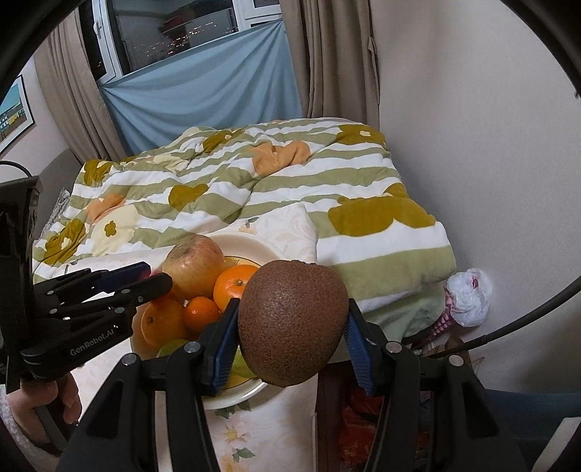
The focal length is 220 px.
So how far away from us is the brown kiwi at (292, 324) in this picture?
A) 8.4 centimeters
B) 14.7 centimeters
A) 8.4 centimeters
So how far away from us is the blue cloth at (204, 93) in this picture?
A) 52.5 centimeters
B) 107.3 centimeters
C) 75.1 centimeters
B) 107.3 centimeters
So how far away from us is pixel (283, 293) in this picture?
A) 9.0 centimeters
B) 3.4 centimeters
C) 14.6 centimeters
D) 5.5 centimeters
A) 9.0 centimeters
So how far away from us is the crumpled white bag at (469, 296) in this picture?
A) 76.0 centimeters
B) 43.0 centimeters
B) 43.0 centimeters
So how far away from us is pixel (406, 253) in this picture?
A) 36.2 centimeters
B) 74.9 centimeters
A) 36.2 centimeters
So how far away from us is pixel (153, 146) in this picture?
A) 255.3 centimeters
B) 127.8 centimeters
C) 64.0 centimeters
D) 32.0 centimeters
B) 127.8 centimeters
